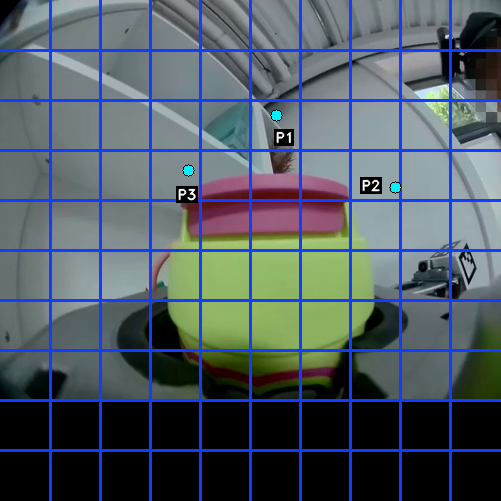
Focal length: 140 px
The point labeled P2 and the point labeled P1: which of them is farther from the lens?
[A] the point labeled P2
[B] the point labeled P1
[B] the point labeled P1

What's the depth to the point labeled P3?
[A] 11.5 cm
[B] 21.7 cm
[B] 21.7 cm

